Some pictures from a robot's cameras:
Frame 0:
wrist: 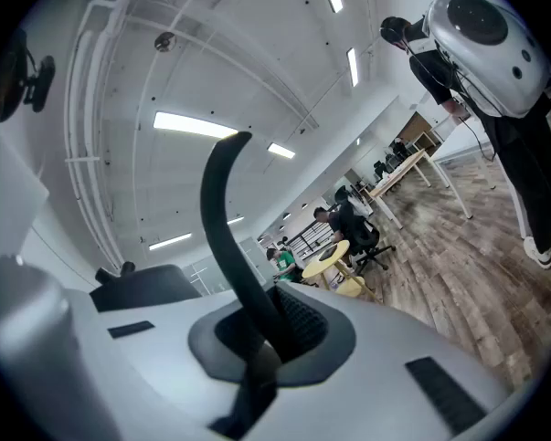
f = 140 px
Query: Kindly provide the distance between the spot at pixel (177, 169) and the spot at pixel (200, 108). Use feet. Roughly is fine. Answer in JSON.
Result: {"estimate_ft": 5}
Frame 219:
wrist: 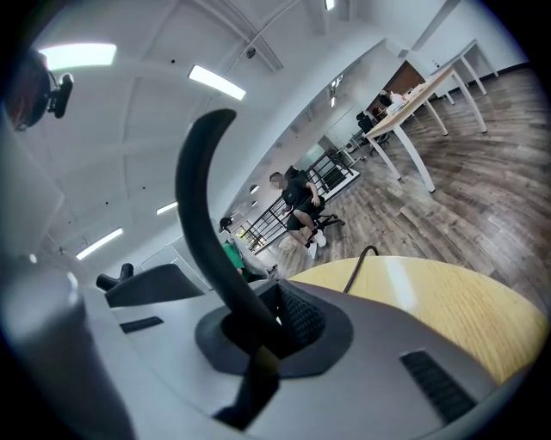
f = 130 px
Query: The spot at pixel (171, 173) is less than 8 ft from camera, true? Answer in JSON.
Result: {"estimate": false}
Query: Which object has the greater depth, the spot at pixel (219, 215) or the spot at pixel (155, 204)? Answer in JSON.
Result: {"estimate": "spot at pixel (219, 215)"}
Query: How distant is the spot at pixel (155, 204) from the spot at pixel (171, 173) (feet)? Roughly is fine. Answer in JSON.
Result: {"estimate_ft": 4}
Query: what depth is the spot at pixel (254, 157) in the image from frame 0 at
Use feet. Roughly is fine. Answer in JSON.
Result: {"estimate_ft": 13}
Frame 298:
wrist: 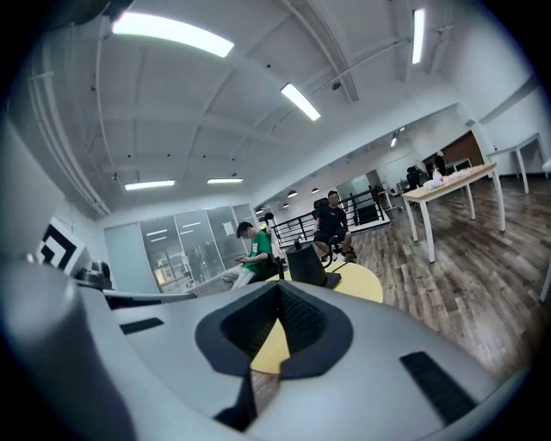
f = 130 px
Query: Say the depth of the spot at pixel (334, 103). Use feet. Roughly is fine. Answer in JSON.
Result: {"estimate_ft": 9}
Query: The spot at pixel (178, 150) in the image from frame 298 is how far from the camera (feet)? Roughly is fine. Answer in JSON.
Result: {"estimate_ft": 9}
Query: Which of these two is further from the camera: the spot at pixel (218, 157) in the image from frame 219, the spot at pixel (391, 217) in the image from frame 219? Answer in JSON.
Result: {"estimate": "spot at pixel (218, 157) in the image from frame 219"}
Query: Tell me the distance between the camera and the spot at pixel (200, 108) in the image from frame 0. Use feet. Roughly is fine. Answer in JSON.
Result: {"estimate_ft": 6}
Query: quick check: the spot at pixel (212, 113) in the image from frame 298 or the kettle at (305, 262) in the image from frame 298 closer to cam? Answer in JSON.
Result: {"estimate": "kettle at (305, 262) in the image from frame 298"}
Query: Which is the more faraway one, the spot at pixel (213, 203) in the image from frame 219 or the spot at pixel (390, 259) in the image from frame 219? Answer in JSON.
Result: {"estimate": "spot at pixel (213, 203) in the image from frame 219"}
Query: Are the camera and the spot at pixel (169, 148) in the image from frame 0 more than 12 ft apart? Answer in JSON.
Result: {"estimate": false}
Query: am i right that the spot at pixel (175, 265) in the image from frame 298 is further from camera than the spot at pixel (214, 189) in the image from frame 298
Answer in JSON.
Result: {"estimate": false}
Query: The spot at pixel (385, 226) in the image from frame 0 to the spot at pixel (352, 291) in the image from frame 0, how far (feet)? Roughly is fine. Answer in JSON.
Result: {"estimate_ft": 7}
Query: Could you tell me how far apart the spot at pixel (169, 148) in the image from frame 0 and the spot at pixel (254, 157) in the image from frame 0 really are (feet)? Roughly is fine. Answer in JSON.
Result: {"estimate_ft": 8}
